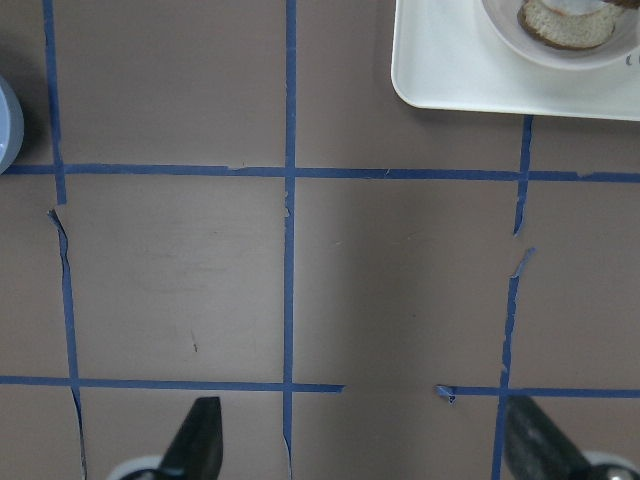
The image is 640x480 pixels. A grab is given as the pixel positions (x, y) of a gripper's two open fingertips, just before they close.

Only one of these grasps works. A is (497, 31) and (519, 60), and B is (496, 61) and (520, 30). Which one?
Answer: B

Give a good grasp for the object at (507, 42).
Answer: [[505, 59], [521, 40]]

